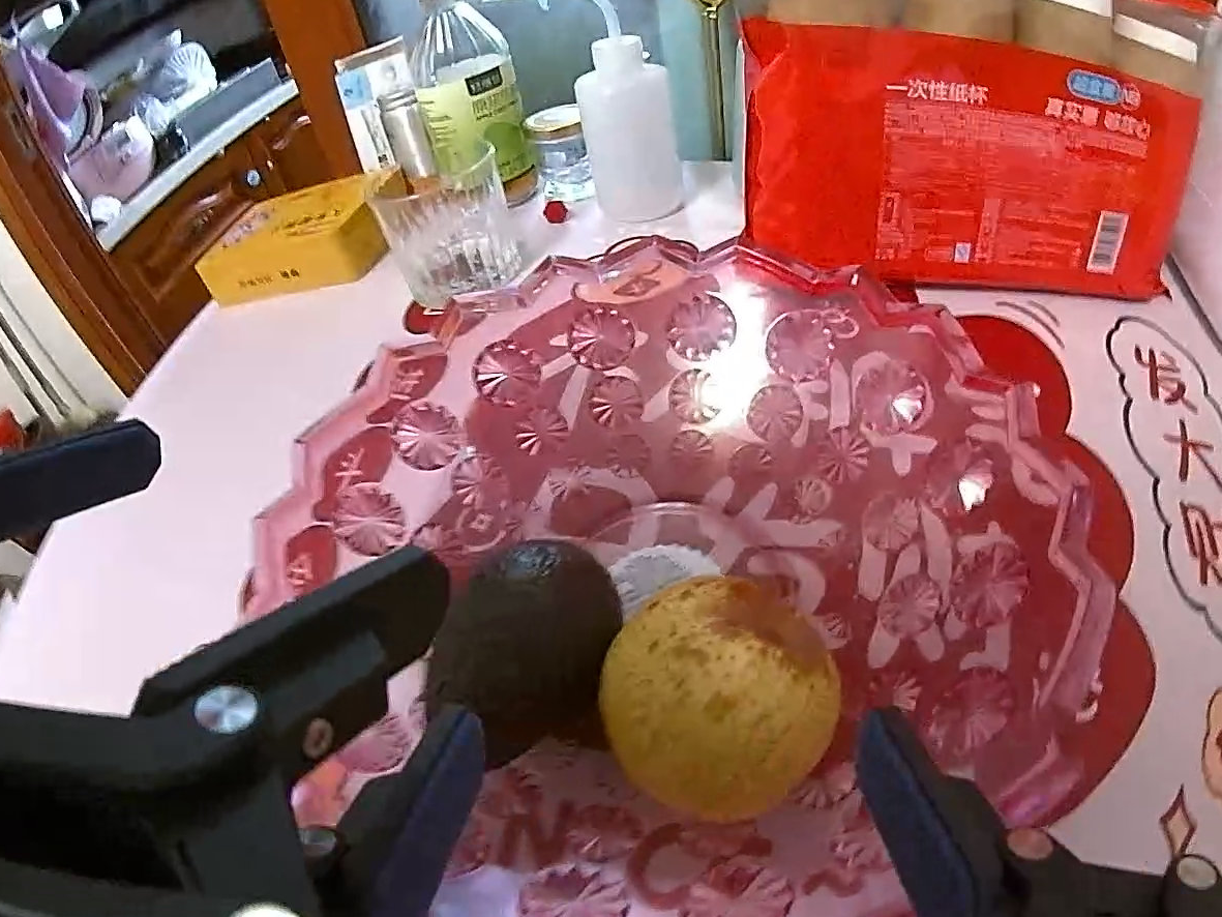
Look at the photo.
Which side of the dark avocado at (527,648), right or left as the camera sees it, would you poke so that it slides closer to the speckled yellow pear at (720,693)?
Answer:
Left
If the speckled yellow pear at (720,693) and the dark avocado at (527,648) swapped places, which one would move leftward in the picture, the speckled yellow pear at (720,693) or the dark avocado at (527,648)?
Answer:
The speckled yellow pear
